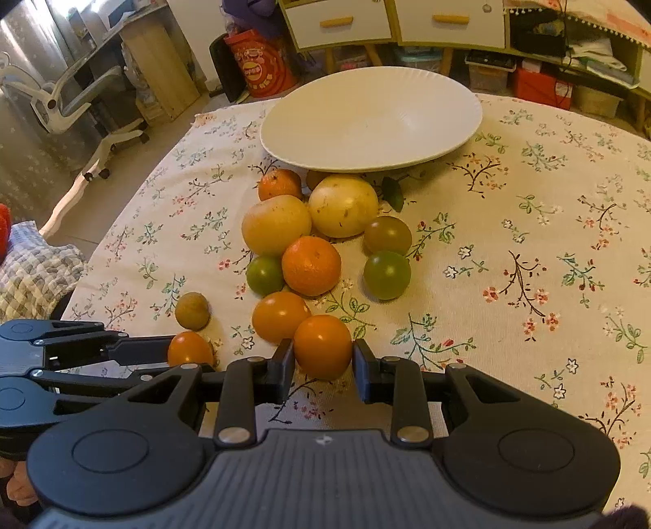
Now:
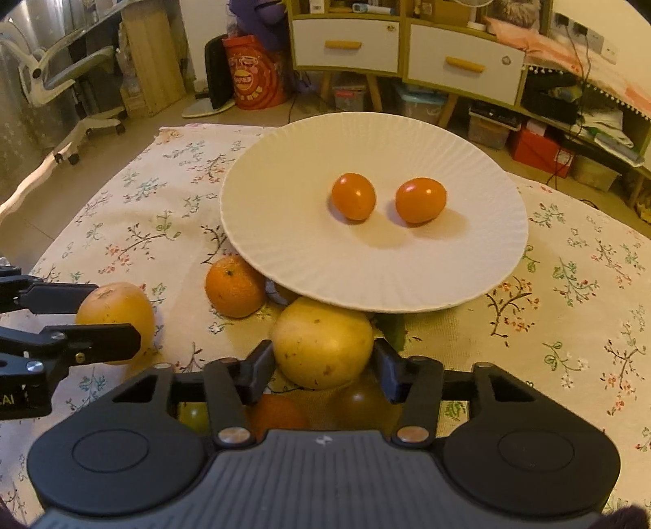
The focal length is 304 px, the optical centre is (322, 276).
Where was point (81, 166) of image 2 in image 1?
[114, 178]
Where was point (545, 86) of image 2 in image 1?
[528, 25]
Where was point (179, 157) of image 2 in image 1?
[218, 131]
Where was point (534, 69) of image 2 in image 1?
[515, 12]
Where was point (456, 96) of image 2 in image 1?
[450, 49]
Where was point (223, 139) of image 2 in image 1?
[251, 112]
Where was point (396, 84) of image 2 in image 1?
[395, 49]
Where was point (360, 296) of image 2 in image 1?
[361, 165]
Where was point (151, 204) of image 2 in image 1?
[204, 163]
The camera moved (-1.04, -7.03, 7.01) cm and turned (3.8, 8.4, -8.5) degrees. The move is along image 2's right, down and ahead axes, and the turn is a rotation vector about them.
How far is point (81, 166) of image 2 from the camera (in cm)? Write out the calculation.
Match in image 1: (114, 178)
Lens distortion: too large to triangulate
Depth ≈ 108.6 cm
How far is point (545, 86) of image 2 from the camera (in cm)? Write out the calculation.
Match in image 1: (528, 25)
Lens distortion: too large to triangulate
Depth ≈ 58.3 cm
